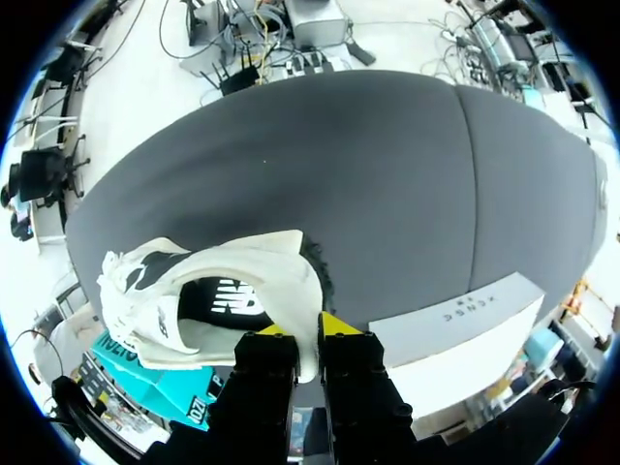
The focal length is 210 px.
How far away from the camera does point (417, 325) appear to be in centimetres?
27.8

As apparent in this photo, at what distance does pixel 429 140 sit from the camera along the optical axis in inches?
9.03

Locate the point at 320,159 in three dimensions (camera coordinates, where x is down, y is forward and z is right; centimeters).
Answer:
(-10.0, 24.8, 1.2)

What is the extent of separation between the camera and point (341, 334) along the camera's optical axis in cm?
8.8

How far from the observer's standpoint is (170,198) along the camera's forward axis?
0.890ft

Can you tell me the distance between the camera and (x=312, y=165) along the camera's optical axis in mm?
251

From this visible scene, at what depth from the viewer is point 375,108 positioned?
223mm

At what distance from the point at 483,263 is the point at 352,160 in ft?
1.012

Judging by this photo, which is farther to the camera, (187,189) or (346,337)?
(187,189)

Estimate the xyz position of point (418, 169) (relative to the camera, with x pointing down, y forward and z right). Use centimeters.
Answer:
(-9.5, 24.3, 14.8)

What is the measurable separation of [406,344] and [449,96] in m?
0.388

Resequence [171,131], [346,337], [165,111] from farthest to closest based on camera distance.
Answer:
[165,111]
[171,131]
[346,337]

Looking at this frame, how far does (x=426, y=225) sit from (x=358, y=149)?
5.73 inches

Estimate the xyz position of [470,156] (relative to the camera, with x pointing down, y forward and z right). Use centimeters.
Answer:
(-12.7, 22.8, 25.0)

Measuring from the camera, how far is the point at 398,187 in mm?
253

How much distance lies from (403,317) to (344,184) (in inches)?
9.50

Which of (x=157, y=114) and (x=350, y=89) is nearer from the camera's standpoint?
(x=350, y=89)

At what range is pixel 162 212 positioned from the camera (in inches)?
11.00

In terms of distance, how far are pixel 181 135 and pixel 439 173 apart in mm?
390

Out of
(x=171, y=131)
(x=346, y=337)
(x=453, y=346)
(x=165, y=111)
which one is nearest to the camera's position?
(x=346, y=337)

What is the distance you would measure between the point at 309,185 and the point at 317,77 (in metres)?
0.154

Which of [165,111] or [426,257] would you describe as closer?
[426,257]

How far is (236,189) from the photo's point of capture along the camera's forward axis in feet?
0.867
